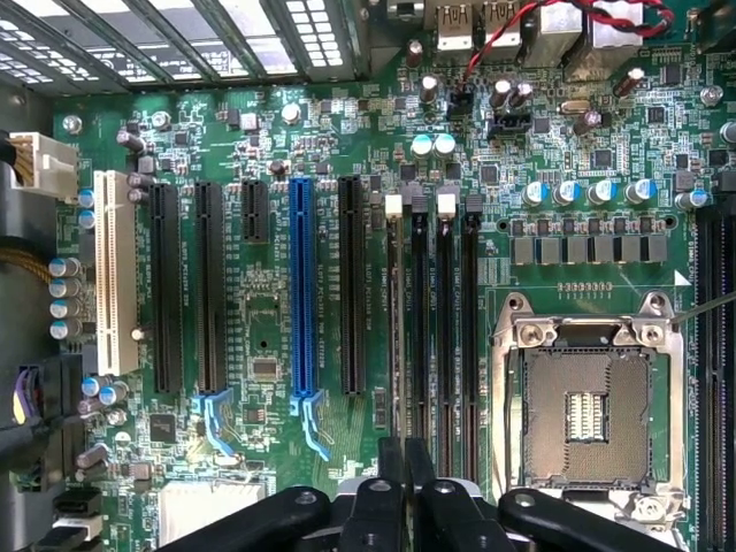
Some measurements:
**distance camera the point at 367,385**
About 19.5 cm.

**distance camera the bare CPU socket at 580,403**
About 18.6 cm.

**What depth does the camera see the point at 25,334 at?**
About 19.3 cm.

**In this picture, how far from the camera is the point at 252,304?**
About 19.9 cm.

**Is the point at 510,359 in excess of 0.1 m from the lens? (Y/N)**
Y.

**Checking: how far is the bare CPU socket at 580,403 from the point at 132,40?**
About 22.1 cm.

